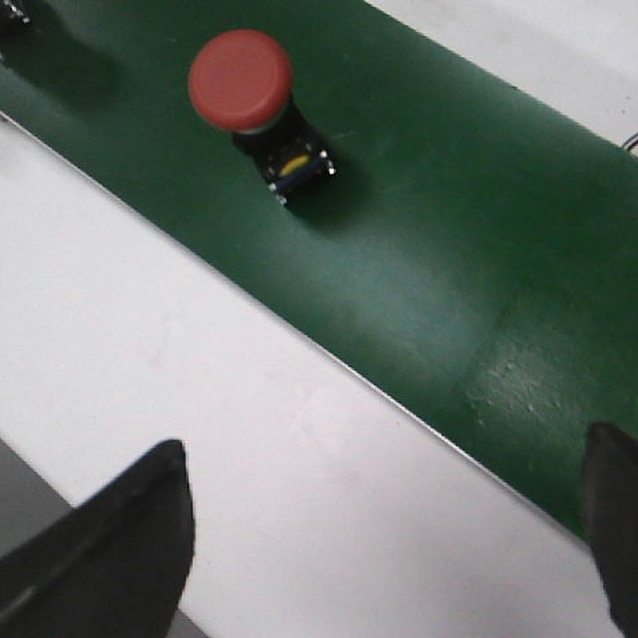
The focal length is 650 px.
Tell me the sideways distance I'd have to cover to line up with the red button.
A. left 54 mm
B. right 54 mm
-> A
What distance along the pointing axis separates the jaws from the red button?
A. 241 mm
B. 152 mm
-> B
